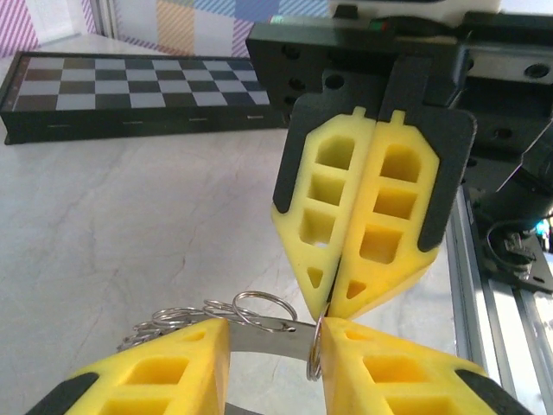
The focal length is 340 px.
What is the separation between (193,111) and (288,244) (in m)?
0.371

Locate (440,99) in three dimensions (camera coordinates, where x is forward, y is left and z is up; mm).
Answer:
(93, -47, 30)

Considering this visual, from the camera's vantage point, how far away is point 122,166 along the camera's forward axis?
1.254ft

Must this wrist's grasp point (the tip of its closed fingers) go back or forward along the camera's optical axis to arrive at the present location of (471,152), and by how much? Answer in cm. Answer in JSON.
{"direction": "forward", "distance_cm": 3.6}

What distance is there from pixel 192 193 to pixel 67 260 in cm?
13.5

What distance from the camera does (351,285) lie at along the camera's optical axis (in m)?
0.100

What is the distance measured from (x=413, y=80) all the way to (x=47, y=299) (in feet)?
0.917

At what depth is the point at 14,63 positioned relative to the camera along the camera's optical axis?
0.444 metres

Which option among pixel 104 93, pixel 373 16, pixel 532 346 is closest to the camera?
pixel 373 16

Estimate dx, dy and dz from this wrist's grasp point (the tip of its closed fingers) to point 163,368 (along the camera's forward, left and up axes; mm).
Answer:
(-20, 24, 1)

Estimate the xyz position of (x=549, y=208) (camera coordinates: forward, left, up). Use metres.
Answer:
(0.346, -0.286, 0.000)

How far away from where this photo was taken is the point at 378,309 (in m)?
0.287

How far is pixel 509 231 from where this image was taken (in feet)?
1.202

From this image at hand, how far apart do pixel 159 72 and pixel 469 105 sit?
0.475 meters

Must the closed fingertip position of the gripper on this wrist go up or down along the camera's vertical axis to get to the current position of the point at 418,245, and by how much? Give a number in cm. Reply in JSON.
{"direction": "up", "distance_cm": 2.5}

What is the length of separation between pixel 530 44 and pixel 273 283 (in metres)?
0.236

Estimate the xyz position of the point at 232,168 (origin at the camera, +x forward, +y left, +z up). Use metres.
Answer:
(0.411, 0.047, 0.049)

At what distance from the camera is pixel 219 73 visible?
0.524 m

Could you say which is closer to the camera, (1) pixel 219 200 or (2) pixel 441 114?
(2) pixel 441 114

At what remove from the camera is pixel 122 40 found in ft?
2.507

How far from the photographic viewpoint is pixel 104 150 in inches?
15.74

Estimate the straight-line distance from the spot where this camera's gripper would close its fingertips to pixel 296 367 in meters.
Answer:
0.168

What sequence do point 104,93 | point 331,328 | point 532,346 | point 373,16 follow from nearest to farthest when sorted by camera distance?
point 331,328 → point 373,16 → point 532,346 → point 104,93

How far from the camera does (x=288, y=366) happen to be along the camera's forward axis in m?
0.240

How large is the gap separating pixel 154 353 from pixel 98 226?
0.898ft

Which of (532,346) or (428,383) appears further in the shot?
(532,346)
